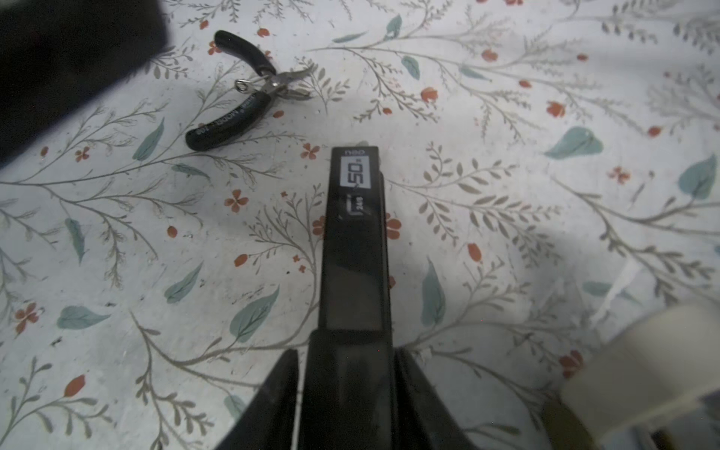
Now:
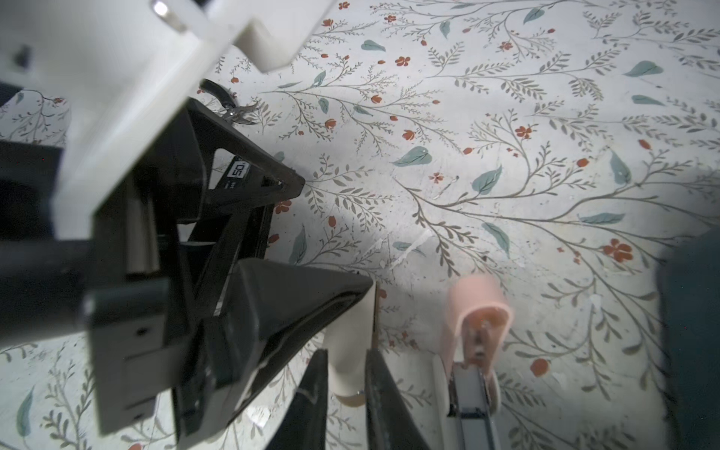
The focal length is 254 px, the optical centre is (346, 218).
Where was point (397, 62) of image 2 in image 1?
[506, 0]
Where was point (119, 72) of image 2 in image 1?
out of view
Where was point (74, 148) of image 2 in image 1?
moved
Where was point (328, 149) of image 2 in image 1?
[437, 134]
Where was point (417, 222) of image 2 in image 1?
[611, 248]
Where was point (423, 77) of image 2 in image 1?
[551, 20]
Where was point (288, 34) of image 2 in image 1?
moved
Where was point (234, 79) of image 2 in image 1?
[262, 31]
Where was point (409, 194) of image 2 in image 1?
[585, 204]
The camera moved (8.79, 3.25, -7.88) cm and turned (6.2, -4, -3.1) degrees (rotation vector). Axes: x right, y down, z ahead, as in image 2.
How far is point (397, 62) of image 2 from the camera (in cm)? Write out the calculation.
Same point in image 1: (506, 0)
Lens distortion: small, but non-square pixels can throw off triangulation
Estimated depth ≈ 27.9 cm
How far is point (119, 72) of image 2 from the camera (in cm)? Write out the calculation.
Same point in image 1: out of view, so can't triangulate
Estimated depth ≈ 6.1 cm
